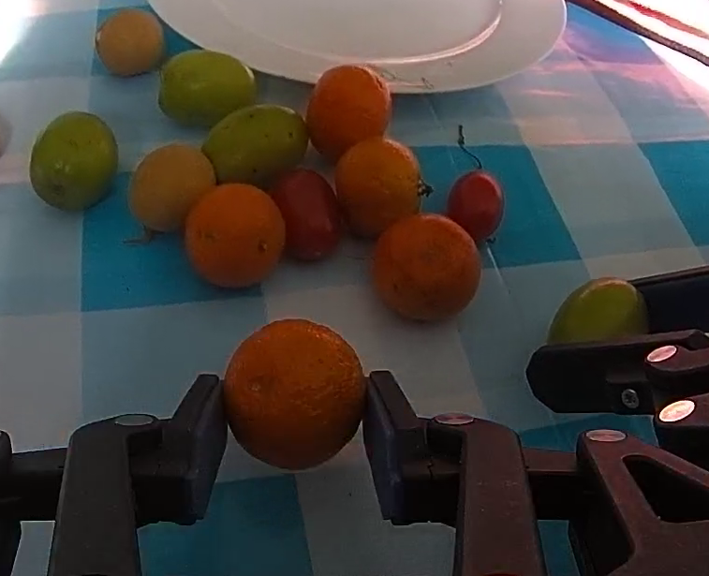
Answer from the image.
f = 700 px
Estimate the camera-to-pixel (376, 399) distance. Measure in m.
approx. 0.129 m
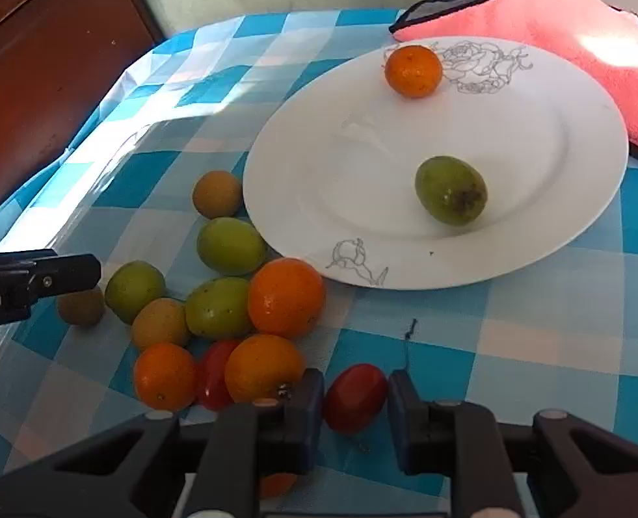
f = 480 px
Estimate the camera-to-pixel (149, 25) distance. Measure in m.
approx. 0.495 m
